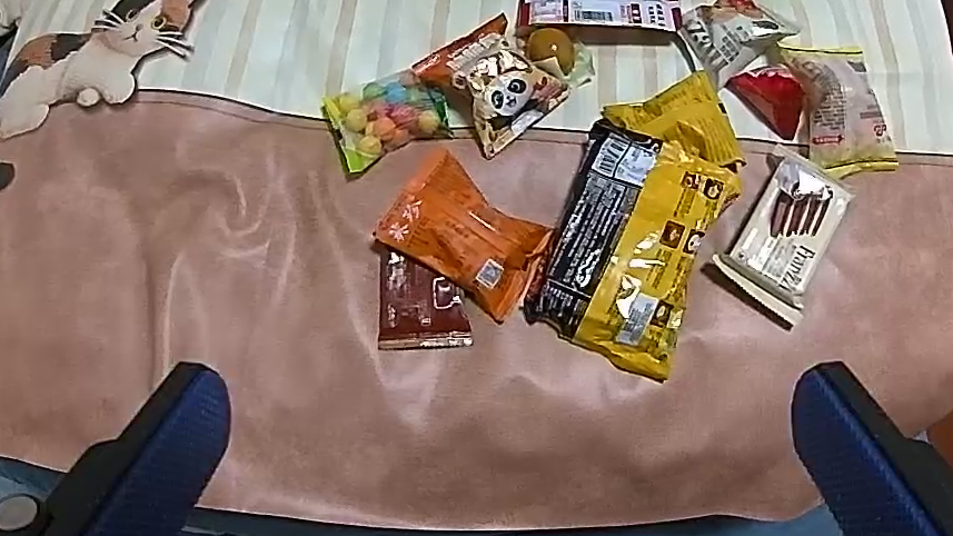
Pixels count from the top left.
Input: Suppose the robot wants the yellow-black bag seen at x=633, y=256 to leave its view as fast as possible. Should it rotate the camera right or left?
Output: left
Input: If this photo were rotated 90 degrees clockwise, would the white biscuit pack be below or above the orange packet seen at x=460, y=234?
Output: below
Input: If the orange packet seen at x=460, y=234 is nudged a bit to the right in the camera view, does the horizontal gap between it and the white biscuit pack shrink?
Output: yes
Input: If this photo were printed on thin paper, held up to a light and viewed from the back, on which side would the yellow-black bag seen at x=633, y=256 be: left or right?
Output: left
